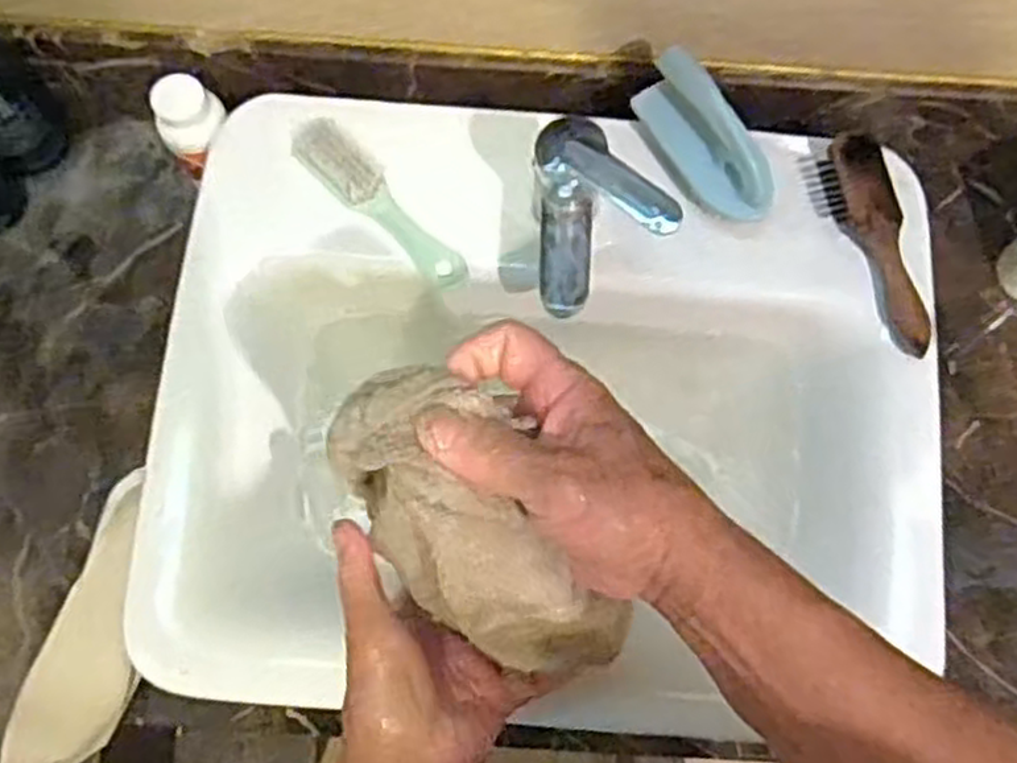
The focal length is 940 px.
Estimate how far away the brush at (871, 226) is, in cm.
66.6
